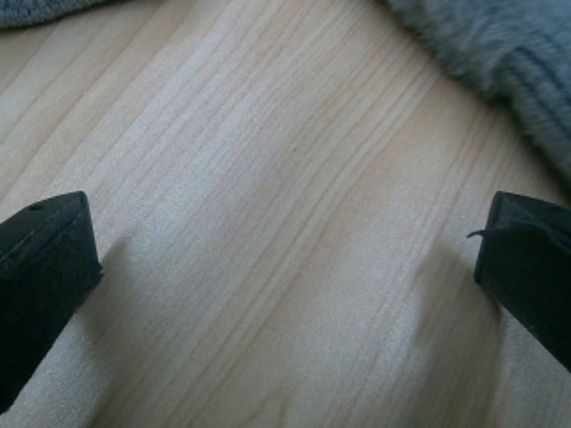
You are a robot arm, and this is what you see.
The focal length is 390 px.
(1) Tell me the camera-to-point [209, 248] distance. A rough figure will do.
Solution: around 0.10 meters
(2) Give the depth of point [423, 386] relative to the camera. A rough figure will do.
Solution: around 0.09 meters
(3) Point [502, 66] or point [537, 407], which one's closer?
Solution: point [537, 407]
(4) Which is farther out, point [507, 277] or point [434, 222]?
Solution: point [434, 222]
